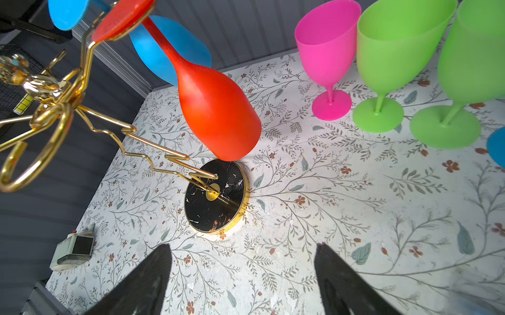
lateral and vertical TCP move to the stem at [446, 121] (metres; use signs: + is right and up):
+0.303, +0.009
